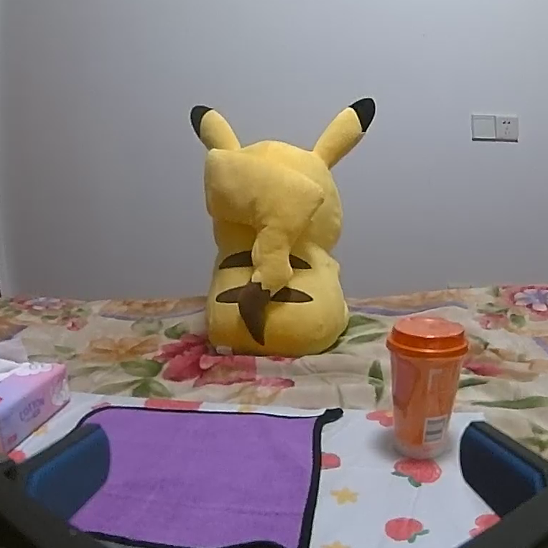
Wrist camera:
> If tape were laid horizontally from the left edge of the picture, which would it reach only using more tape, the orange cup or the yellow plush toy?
the orange cup
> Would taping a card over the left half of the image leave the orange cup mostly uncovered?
yes
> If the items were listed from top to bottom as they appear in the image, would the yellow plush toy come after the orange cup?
no
